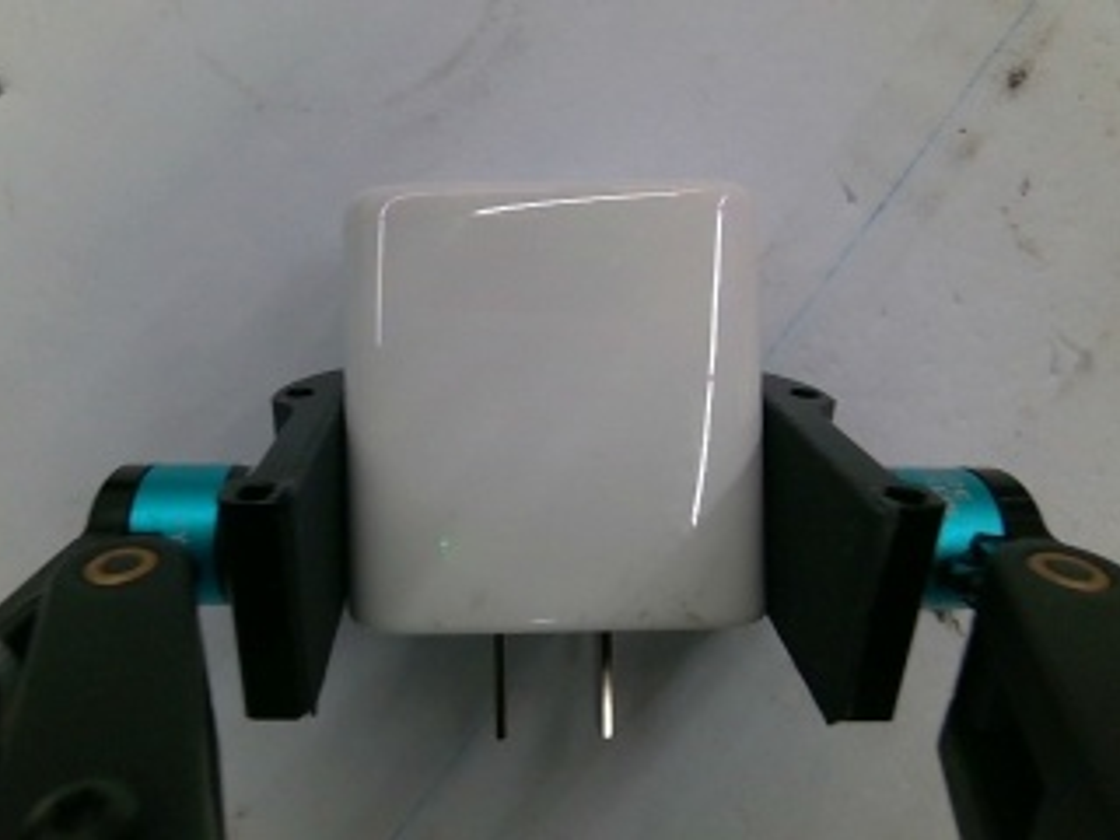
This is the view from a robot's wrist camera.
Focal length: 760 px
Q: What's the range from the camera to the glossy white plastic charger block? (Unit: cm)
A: It's roughly 7.8 centimeters from the lens.
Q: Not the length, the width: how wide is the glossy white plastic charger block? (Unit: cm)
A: Best guess: 4.3 centimeters.
